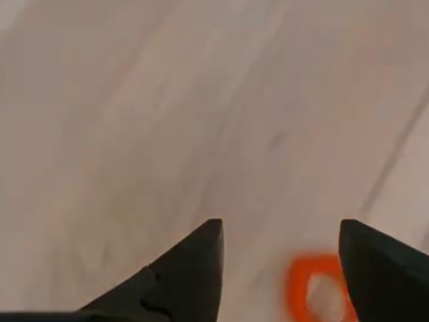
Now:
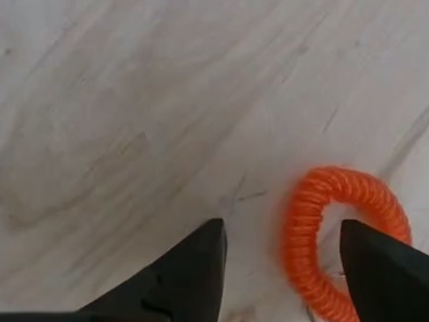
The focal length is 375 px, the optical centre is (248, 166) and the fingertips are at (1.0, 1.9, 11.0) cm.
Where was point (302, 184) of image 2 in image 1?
[293, 266]
